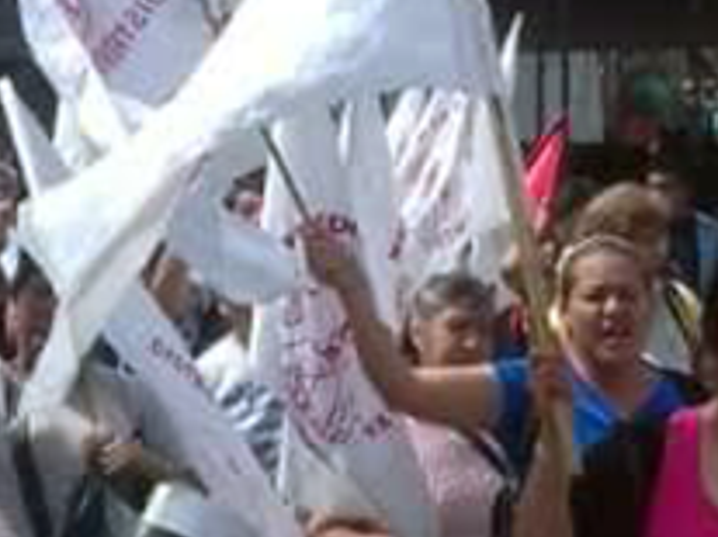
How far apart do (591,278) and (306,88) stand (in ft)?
4.03

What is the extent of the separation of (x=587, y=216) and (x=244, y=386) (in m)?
1.90

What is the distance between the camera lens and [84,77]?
6257 mm

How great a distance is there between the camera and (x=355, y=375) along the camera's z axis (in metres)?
6.53

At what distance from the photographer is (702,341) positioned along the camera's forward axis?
208 inches

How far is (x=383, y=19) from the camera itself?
5050 millimetres

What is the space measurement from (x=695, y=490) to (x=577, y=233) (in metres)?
1.62

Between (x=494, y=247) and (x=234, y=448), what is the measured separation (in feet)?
9.24

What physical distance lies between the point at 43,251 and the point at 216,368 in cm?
375

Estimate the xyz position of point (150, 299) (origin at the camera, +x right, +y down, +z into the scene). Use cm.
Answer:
(-40, 6, 645)

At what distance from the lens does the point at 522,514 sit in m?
5.06

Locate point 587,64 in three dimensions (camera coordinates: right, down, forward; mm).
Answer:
(3068, -2743, 45358)

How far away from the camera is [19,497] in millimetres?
6443

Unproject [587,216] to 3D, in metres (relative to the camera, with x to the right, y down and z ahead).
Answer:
(0.46, -0.10, 6.73)

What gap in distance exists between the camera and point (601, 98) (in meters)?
43.3

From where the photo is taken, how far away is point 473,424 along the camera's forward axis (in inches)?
226

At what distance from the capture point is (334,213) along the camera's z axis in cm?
654

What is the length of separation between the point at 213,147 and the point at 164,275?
235 centimetres
